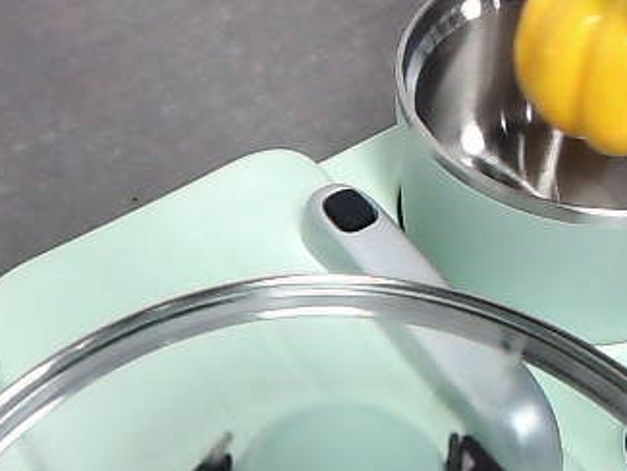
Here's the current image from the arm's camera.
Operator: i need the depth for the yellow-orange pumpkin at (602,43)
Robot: 28.6 centimeters or so.
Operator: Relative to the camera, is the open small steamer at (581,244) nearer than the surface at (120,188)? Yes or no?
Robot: Yes.
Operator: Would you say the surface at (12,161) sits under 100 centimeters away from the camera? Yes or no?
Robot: Yes.
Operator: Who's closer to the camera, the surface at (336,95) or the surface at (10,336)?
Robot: Looks like the surface at (10,336).
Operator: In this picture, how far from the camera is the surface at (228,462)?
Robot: That's 11.3 centimeters.
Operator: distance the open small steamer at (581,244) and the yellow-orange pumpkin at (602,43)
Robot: Somewhere around 7.2 centimeters.
